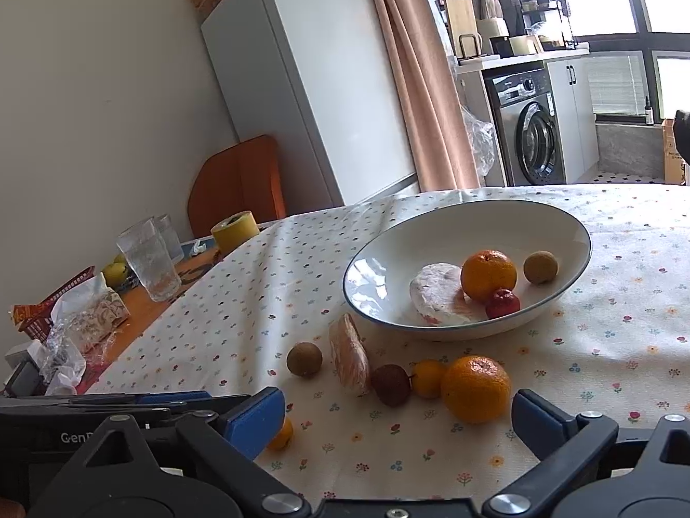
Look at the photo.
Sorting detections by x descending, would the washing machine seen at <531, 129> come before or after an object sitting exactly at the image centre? before
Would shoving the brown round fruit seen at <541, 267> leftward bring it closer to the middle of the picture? yes
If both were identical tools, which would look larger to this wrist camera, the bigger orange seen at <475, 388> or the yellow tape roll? the bigger orange
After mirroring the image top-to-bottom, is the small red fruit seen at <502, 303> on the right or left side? right
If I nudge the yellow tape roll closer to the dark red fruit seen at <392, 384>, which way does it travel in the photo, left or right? right
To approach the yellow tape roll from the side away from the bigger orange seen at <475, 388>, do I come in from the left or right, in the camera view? left
